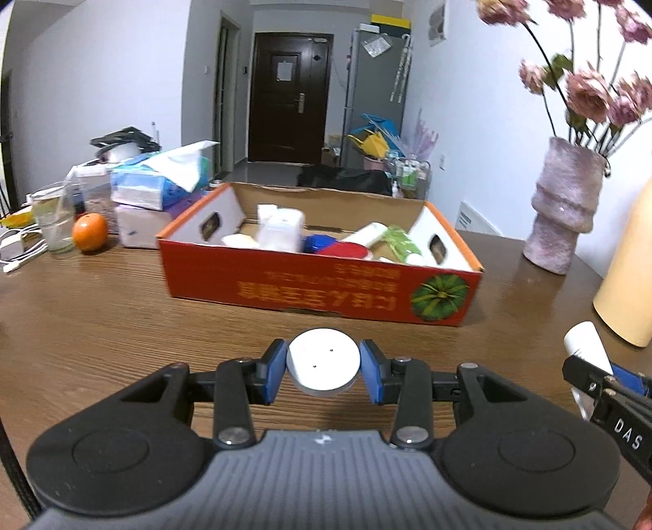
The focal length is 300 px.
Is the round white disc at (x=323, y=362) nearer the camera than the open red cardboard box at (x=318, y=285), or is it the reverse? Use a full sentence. Comparing the round white disc at (x=323, y=362) and the open red cardboard box at (x=318, y=285), the smaller distance from the camera belongs to the round white disc.
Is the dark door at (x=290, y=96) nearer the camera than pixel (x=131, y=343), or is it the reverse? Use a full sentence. Comparing the dark door at (x=290, y=96) and pixel (x=131, y=343), the smaller distance from the camera belongs to pixel (x=131, y=343).
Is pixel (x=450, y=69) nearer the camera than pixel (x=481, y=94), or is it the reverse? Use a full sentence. Comparing pixel (x=450, y=69) and pixel (x=481, y=94), the smaller distance from the camera belongs to pixel (x=481, y=94).
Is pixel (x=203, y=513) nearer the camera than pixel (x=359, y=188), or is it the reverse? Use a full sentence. Comparing pixel (x=203, y=513) and pixel (x=359, y=188), the smaller distance from the camera belongs to pixel (x=203, y=513).
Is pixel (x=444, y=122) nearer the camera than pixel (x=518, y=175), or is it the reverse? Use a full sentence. Comparing pixel (x=444, y=122) and pixel (x=518, y=175), the smaller distance from the camera belongs to pixel (x=518, y=175).
